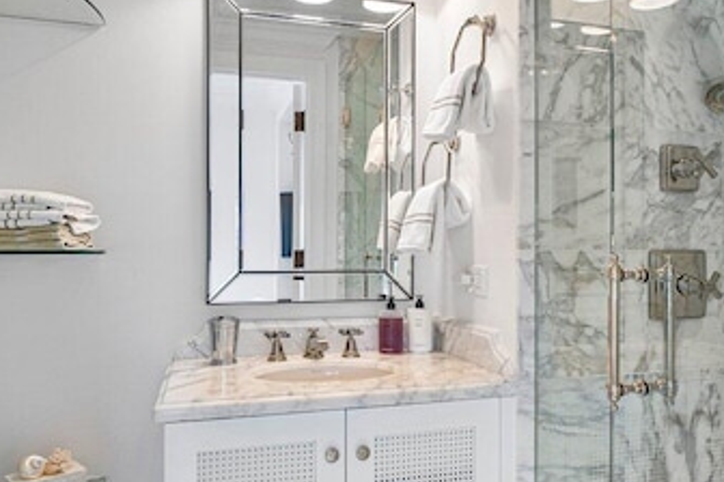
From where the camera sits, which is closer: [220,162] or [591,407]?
[591,407]

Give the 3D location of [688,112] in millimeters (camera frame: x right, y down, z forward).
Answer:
(840, -330, 1490)

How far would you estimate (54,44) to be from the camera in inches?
73.9

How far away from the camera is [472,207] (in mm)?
1890

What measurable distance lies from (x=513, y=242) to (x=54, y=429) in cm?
148

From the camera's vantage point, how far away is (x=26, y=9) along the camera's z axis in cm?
180

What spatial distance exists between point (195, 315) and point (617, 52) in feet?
4.83

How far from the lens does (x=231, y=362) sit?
191 cm

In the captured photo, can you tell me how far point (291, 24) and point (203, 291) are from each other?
3.16ft

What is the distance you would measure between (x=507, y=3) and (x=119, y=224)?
4.47 feet

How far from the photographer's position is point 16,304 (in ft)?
6.02

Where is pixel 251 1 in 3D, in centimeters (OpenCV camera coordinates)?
(-37, -81, 203)

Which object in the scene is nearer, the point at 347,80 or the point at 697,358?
the point at 697,358

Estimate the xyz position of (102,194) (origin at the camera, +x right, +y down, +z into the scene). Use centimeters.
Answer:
(-81, -15, 191)

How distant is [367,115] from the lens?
7.14ft

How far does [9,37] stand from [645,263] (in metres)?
1.92

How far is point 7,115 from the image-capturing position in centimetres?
184

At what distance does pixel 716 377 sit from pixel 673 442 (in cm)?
20

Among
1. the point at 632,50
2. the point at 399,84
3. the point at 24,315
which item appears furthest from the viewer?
the point at 399,84

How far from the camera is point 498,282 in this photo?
5.69 feet

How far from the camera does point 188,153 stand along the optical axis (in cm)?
198

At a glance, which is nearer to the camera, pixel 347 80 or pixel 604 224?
pixel 604 224

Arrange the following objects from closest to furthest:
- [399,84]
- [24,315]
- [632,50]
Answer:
1. [632,50]
2. [24,315]
3. [399,84]
